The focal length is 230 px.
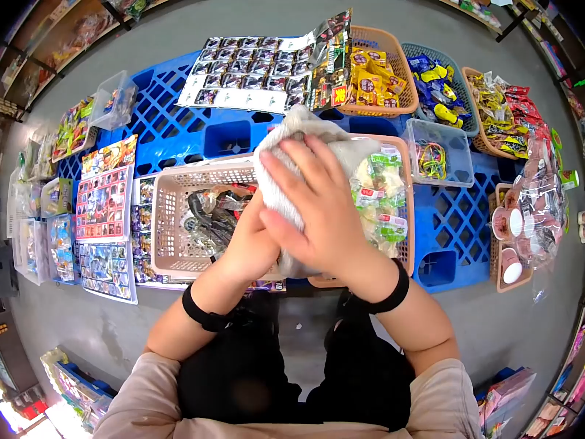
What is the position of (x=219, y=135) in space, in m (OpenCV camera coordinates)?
(-0.206, -0.241, 0.587)

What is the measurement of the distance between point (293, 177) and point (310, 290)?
55.0cm

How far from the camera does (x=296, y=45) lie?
557mm

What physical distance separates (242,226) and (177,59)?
0.775m

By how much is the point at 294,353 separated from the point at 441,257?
1.887 ft

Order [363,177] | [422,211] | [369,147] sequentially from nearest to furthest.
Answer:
1. [369,147]
2. [363,177]
3. [422,211]

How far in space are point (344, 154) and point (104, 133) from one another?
0.897m

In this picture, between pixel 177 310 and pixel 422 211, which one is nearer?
pixel 177 310

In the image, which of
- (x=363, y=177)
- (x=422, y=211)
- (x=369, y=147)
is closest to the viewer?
(x=369, y=147)

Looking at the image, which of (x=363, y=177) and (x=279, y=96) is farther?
(x=279, y=96)

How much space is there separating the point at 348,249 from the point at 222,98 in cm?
58.8

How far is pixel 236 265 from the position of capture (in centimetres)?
22.3

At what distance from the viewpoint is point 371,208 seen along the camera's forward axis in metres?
0.443

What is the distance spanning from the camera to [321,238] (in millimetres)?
202

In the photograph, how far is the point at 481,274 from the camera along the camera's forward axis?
0.510 metres

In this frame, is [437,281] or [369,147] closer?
[369,147]

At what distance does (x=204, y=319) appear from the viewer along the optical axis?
0.244 metres

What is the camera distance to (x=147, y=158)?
1.899 feet

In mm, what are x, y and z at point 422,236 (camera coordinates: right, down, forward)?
(339, 42, 517)

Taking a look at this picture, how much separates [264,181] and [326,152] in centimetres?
6.8

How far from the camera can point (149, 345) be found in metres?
0.238

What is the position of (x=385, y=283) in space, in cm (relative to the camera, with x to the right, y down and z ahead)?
(10.3, 7.0, 22.5)

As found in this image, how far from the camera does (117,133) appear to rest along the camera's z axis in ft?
1.919
